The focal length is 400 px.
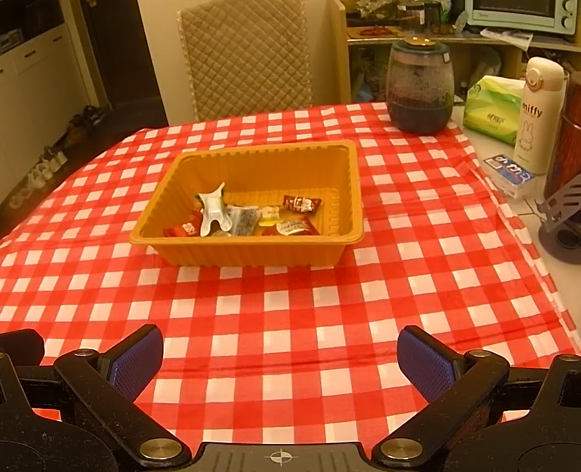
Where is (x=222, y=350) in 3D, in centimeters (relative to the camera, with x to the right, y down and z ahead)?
(-7.0, 11.8, 40.7)

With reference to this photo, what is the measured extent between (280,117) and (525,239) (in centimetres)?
53.7

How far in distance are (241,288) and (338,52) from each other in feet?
3.45

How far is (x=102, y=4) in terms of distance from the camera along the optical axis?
8.715 ft

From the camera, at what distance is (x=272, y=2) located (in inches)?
46.84

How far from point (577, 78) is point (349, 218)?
37.2 centimetres

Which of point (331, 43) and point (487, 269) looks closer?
point (487, 269)

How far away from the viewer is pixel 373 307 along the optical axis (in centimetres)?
42.9

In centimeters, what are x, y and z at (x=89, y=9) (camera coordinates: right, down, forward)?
(-163.0, -184.6, 266.8)

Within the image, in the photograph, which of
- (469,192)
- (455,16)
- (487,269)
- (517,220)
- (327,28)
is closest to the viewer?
(487,269)

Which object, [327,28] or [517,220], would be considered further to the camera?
[327,28]

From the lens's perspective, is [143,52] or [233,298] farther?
[143,52]

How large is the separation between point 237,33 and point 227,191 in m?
0.87

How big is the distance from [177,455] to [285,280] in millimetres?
419

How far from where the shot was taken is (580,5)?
1005 mm

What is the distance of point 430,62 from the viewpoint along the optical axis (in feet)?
2.04

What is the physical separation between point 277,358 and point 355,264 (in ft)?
0.50

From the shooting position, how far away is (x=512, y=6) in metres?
1.07

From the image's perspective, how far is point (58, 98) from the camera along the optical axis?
2595mm

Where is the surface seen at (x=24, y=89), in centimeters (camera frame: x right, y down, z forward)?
(-176.3, -97.5, 218.2)

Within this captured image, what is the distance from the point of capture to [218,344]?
1.357 ft

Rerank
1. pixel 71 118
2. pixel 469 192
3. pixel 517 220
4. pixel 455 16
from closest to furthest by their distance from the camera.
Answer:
1. pixel 517 220
2. pixel 469 192
3. pixel 455 16
4. pixel 71 118

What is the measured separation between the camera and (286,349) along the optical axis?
0.40m
